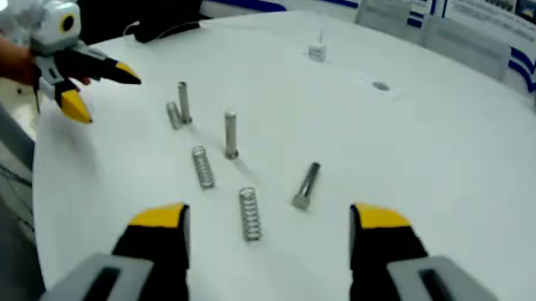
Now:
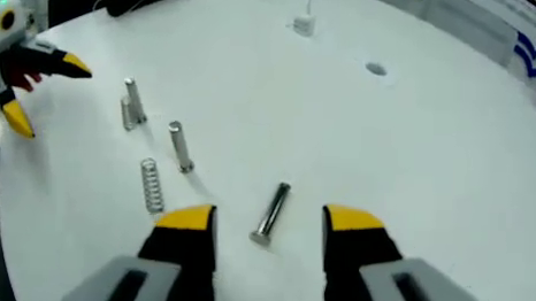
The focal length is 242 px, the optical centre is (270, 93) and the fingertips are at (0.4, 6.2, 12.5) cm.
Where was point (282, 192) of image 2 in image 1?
[315, 169]
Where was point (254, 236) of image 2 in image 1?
[295, 198]
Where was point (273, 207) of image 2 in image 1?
[310, 177]
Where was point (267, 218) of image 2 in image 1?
[307, 184]
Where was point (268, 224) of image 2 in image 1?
[308, 188]
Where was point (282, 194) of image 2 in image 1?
[315, 171]
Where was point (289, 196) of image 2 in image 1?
[319, 174]
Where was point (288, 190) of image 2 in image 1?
[318, 169]
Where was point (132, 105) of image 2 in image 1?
[180, 107]
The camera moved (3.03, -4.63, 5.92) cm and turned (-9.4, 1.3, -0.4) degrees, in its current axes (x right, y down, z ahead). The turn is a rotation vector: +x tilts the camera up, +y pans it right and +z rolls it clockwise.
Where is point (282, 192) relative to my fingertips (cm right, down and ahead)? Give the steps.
Same point in image 1: (315, 169)
Lens distortion: small
Without the rotation = (315, 169) rotated by (9.4, -1.3, 0.4) degrees = (307, 127)
Disparity in y = 127 - 192 = -65 px
Pixels from centre = 127 - 93 = 34 px
Depth = (focal length × move down - pixels from centre × move ahead) / disparity = (242 × (-4.63) - 34 × 5.92) / (-65) = (-1120.46 - 201.28) / (-65) = -1321.74 / (-65) = 20.3 cm
Right of the camera ≈ 1.0 cm
Down from the camera ≈ 8.8 cm
From the fingertips = (right, down, depth) - fingertips = (1.0, 8.8, 20.3) - (0.4, 6.2, 12.5) = (0.6, 2.6, 7.8) cm
Between the fingers? no
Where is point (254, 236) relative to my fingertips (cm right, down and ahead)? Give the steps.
Same point in image 1: (295, 198)
Lens distortion: too large to triangulate
Depth by eye ≈ 16.4 cm
Right of the camera ≈ -1.2 cm
Down from the camera ≈ 11.0 cm
From the fingertips = (right, down, depth) - fingertips = (-1.2, 11.0, 16.4) - (0.4, 6.2, 12.5) = (-1.6, 4.8, 3.9) cm
Between the fingers? no
